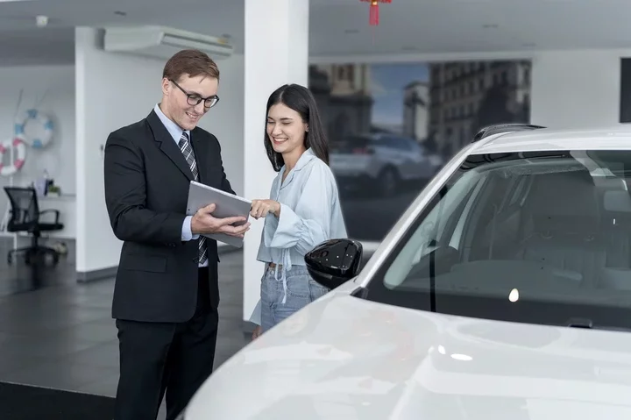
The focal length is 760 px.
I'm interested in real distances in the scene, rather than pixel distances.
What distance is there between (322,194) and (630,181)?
986mm

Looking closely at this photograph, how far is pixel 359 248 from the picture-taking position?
211cm

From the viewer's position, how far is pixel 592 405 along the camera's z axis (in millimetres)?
1229

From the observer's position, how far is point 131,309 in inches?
93.0

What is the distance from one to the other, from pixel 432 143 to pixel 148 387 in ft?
28.6

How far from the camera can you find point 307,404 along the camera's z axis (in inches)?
52.0

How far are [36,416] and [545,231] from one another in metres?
2.95

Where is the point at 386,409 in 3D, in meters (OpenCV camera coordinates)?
(0.12, 0.33, 1.26)

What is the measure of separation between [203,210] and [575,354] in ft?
3.88

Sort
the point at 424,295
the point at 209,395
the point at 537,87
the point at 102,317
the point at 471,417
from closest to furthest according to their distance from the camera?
the point at 471,417 < the point at 209,395 < the point at 424,295 < the point at 102,317 < the point at 537,87

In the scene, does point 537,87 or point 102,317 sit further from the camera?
point 537,87

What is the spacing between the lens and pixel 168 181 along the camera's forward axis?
2.40 meters

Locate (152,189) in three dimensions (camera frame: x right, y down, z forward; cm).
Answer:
(-51, -6, 238)

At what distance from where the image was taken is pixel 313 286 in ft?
8.48

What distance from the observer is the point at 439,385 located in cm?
133

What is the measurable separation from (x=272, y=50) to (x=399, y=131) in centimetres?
553

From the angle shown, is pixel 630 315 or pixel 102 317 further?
pixel 102 317

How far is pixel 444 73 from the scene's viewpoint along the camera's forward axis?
10625mm

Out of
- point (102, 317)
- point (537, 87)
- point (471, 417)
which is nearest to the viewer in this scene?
point (471, 417)

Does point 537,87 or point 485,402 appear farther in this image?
point 537,87

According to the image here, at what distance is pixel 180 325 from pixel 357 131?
8.83 meters

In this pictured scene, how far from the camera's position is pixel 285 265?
2584 mm

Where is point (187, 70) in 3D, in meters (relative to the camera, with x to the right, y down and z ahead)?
(-0.39, -0.43, 2.35)
